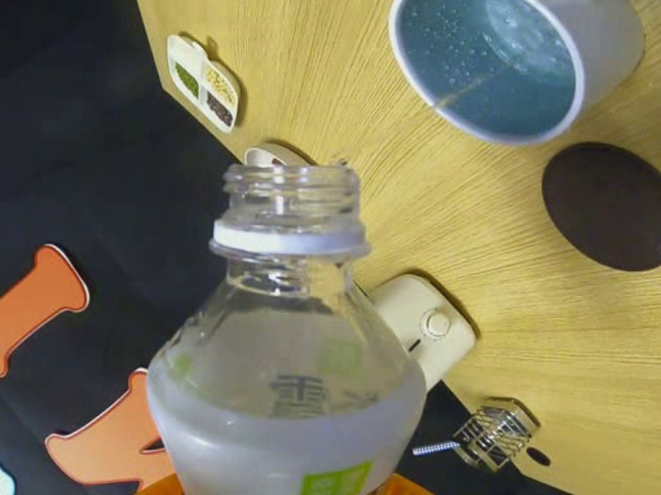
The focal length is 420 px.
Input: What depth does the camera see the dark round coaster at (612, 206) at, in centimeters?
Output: 22.9 cm
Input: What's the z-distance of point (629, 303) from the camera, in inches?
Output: 10.3 in
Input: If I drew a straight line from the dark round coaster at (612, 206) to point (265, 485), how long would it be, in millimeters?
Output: 266 mm
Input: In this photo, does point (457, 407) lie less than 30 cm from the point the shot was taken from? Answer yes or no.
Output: no
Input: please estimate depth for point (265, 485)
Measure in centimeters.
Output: 7.1 cm
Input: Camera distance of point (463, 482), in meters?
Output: 0.702 m
